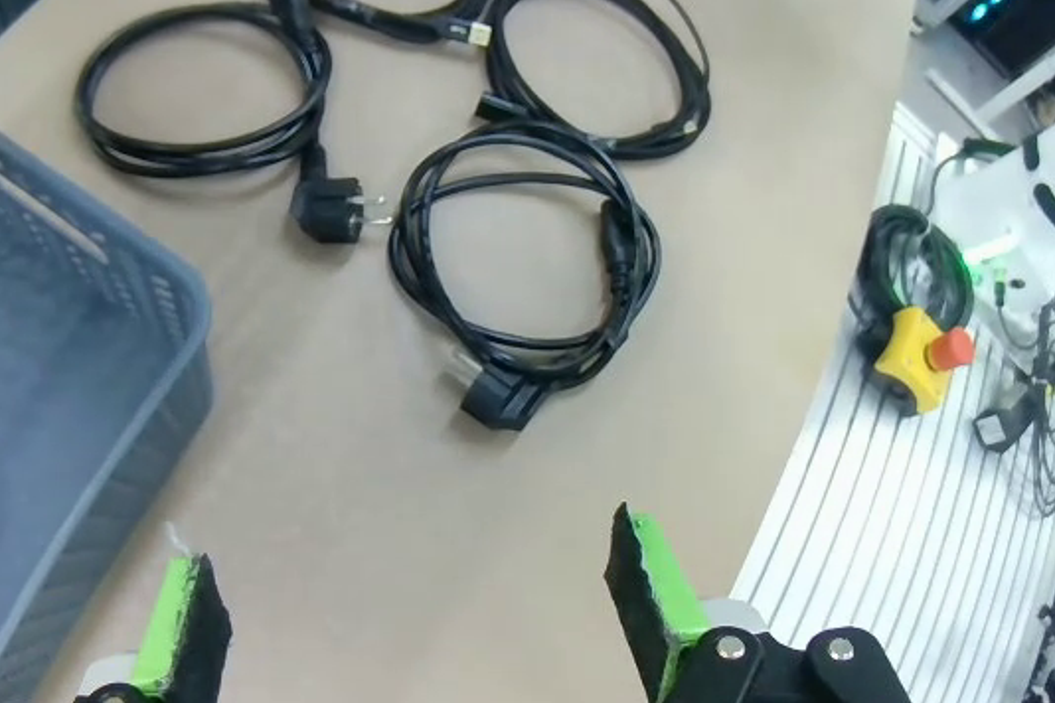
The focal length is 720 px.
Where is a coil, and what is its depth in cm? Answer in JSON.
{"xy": [530, 271], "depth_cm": 41.8}
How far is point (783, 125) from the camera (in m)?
0.49
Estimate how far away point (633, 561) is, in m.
0.13
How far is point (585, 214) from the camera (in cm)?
43.5
